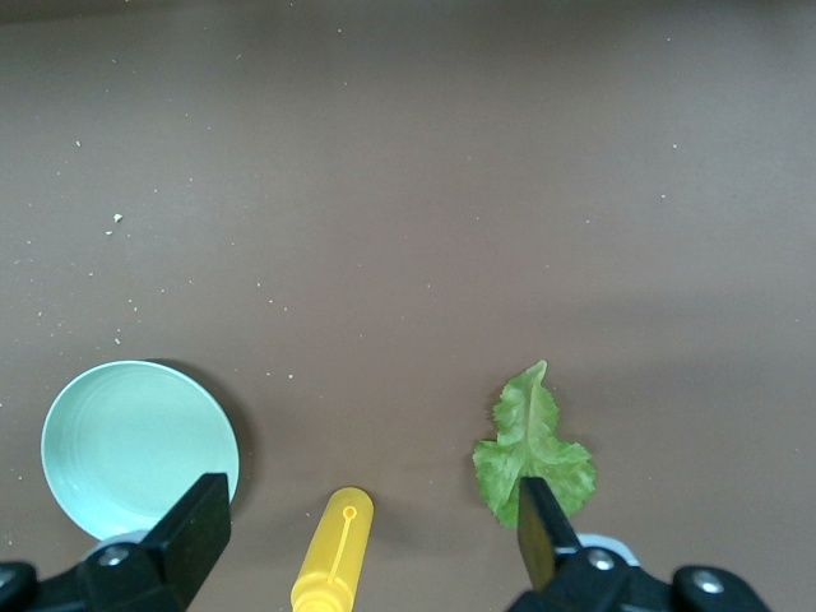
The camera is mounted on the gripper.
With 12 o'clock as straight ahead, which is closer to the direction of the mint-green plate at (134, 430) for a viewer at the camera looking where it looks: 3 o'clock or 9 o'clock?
9 o'clock
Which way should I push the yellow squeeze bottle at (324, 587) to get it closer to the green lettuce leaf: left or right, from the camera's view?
Right
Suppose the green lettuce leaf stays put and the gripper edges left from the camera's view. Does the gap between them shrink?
No
